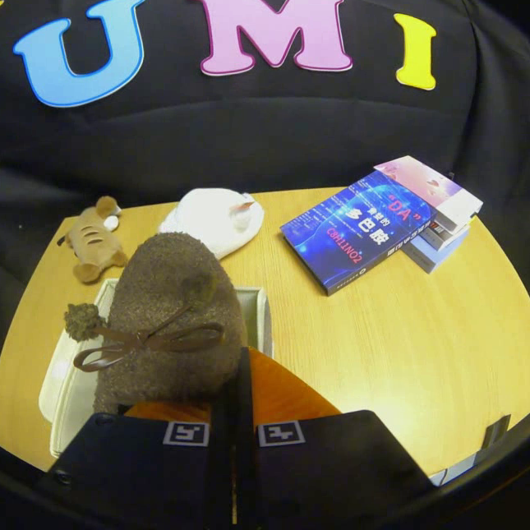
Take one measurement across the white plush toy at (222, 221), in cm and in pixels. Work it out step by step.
Physical size ≈ 14.7 cm
Edges: (179, 202), (254, 235)
Size in pixels = √((254 − 179)² + (235 − 202)²) = 82 px
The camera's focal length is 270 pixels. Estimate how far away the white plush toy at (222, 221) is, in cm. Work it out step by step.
Distance = focal length × physical size ÷ size in pixels = 270 × 14.7 ÷ 82 = 48.4 cm
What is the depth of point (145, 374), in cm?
9.9
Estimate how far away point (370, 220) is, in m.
0.448
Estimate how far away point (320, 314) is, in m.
0.411
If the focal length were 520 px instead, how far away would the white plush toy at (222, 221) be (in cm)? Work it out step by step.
Distance = focal length × physical size ÷ size in pixels = 520 × 14.7 ÷ 82 = 93.2 cm
